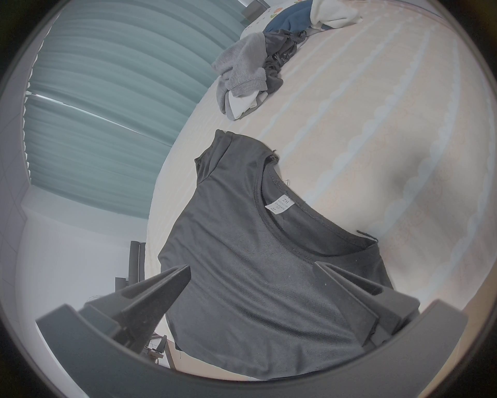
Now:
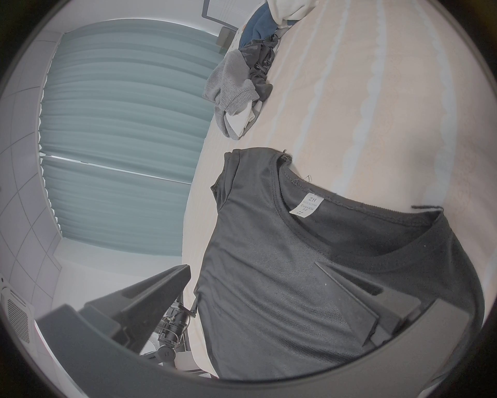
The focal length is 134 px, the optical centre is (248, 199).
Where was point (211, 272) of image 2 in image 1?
[180, 240]
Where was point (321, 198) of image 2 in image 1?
[293, 202]
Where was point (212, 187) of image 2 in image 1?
[196, 159]
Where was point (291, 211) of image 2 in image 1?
[266, 206]
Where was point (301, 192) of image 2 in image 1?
[278, 191]
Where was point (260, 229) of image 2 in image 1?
[235, 212]
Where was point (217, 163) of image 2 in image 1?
[205, 135]
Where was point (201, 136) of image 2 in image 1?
[194, 100]
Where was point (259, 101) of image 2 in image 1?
[266, 92]
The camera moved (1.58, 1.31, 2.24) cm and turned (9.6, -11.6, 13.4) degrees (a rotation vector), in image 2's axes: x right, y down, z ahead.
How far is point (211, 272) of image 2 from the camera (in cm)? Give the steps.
Same point in image 1: (180, 240)
Lens distortion: too large to triangulate
Depth ≈ 33.4 cm
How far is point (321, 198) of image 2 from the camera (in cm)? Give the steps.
Same point in image 1: (293, 202)
Lens distortion: too large to triangulate
Depth ≈ 12.0 cm
